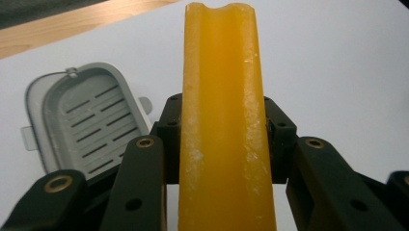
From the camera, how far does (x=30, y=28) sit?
0.277 metres

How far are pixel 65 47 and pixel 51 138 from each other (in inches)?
5.17

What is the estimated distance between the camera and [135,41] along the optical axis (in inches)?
10.91

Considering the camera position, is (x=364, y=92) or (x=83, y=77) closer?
(x=83, y=77)

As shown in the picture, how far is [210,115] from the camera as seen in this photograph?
8.0 centimetres

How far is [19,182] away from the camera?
19.8cm

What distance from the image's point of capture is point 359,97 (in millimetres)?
301

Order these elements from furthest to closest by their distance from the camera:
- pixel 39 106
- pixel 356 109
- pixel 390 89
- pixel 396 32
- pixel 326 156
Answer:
1. pixel 396 32
2. pixel 390 89
3. pixel 356 109
4. pixel 39 106
5. pixel 326 156

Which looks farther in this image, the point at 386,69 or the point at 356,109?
the point at 386,69

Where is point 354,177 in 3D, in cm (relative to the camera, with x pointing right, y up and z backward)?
(4.3, -1.8, -6.0)

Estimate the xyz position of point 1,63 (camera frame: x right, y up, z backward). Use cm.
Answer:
(-23.0, 5.9, -23.6)

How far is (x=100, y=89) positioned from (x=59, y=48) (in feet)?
0.354

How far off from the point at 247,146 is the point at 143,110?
0.140m

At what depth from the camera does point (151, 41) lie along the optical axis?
281 millimetres

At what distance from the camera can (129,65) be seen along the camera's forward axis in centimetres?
26.3

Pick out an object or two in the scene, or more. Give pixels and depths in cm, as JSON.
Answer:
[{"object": "bar", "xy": [222, 72], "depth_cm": 8.5}, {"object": "grey slotted tray", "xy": [88, 120], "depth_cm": 19.7}]

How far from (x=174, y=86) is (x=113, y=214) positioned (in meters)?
0.223

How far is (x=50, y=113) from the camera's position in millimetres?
195
